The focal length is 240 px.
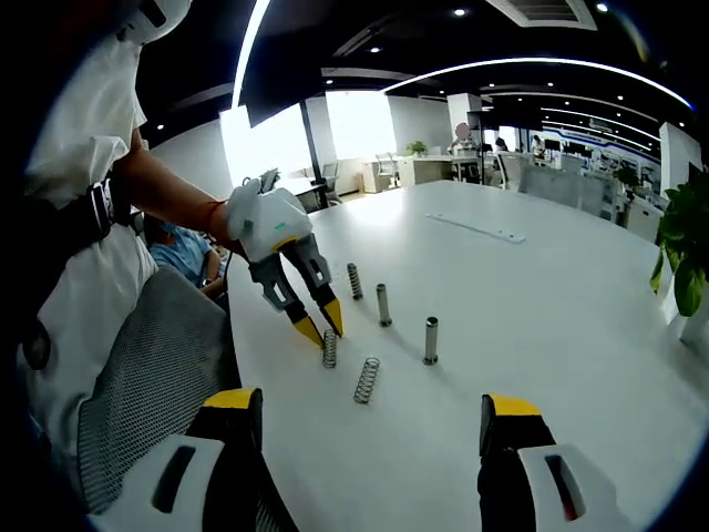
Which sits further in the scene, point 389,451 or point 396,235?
point 396,235

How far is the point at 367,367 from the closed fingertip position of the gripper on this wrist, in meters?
0.12

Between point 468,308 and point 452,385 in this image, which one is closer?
point 452,385

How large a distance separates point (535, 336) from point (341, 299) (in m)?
0.29

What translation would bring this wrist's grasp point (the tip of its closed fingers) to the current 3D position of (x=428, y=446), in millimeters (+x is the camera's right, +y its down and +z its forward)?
(50, 77, 36)

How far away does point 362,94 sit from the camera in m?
3.96

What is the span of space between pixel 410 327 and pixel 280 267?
17.6cm

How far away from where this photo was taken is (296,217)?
0.680 ft

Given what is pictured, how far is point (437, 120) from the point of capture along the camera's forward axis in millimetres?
4886

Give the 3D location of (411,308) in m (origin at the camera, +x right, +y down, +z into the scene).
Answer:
(0.065, 0.035, 0.322)

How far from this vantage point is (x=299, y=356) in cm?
27.5

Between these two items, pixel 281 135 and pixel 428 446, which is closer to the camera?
pixel 428 446

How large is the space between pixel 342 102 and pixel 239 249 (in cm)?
524.8

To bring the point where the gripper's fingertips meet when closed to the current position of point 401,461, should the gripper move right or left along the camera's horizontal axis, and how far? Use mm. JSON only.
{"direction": "right", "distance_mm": 27}

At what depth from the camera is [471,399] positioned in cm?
19.1

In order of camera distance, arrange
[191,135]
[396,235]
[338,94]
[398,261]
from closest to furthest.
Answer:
[398,261]
[396,235]
[191,135]
[338,94]

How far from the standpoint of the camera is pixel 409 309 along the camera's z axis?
321mm

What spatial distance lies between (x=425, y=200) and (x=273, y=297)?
74.7cm

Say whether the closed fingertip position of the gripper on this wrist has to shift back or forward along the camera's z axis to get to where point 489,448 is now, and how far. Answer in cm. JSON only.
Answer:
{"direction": "back", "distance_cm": 4.3}

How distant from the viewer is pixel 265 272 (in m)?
0.25

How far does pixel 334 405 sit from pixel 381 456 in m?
0.07

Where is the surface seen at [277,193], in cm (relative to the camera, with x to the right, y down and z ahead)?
(-8.6, -8.9, 20.7)

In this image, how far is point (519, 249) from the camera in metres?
0.42

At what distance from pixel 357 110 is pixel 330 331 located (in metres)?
5.36

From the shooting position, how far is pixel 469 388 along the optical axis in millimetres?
202

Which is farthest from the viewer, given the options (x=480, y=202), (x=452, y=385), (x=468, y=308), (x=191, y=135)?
(x=191, y=135)

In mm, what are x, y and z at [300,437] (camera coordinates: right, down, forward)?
(-61, 145, 182)
